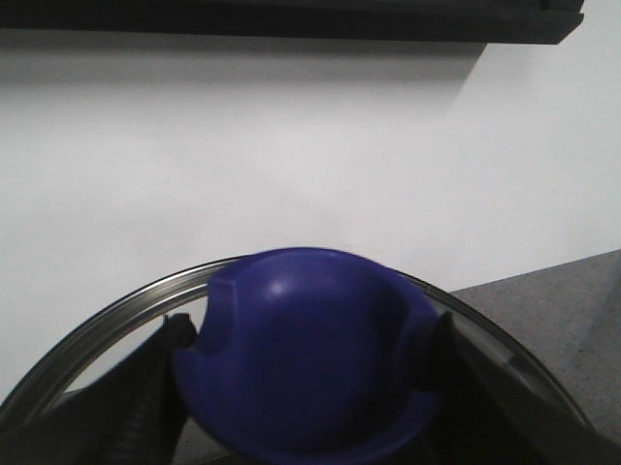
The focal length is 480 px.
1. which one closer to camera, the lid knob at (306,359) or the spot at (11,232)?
The lid knob at (306,359) is in front.
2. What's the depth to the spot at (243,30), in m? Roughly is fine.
The spot at (243,30) sits about 0.25m away.
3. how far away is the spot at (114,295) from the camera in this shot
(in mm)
Close to 367mm.
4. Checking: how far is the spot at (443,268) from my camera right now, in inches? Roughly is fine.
Its depth is about 21in.
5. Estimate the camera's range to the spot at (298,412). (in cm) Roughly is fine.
About 10cm.
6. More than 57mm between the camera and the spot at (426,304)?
Yes
